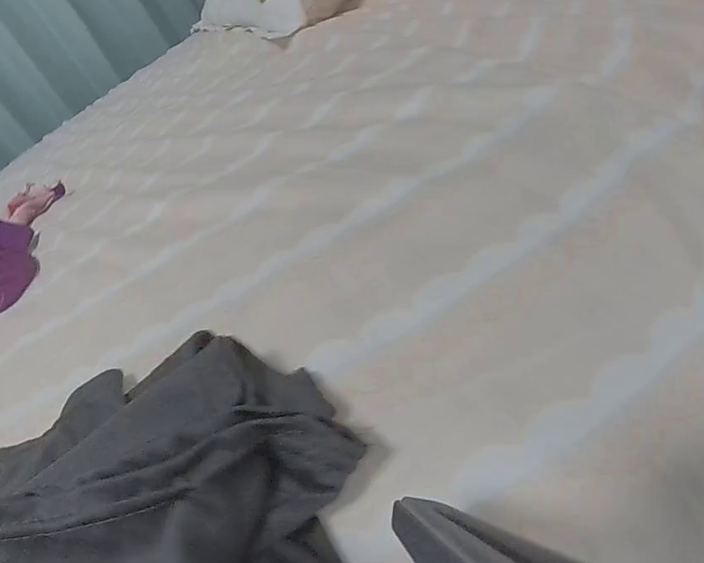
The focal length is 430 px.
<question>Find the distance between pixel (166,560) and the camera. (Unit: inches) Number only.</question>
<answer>4.2</answer>
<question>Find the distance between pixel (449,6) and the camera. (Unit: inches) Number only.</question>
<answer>18.2</answer>
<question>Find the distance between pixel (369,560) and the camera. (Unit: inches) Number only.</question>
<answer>5.1</answer>
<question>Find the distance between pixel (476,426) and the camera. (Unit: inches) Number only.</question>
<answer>6.1</answer>
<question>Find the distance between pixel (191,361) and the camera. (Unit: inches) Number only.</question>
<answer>6.8</answer>
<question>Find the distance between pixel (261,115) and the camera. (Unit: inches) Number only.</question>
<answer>16.3</answer>
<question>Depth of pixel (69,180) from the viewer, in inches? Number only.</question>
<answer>20.6</answer>
